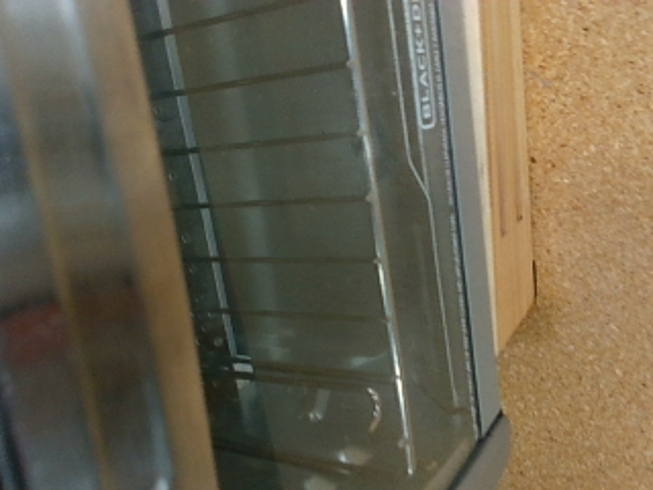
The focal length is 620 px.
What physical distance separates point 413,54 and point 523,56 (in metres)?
0.093

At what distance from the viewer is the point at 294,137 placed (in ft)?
0.593

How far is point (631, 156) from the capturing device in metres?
0.260

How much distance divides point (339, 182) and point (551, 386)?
184mm

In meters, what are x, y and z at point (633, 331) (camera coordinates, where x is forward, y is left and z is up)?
(0.278, -0.131, -0.039)

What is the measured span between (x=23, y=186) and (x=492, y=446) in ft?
0.677

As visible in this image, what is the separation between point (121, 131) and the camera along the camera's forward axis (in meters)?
0.061

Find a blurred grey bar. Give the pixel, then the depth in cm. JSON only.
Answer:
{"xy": [72, 246], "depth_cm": 5.8}

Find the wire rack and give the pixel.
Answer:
[266,205]

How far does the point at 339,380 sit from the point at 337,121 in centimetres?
8.4

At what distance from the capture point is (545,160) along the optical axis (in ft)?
0.909

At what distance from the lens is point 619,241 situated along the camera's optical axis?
271 mm

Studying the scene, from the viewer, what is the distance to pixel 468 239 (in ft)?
0.725

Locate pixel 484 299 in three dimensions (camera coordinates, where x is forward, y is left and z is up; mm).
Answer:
(228, -54, -20)

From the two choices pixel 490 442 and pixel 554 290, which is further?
pixel 554 290

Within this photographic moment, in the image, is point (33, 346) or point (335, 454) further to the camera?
point (335, 454)

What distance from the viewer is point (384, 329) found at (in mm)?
188

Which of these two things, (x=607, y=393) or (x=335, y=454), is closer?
(x=335, y=454)

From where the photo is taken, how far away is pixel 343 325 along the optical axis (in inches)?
7.64
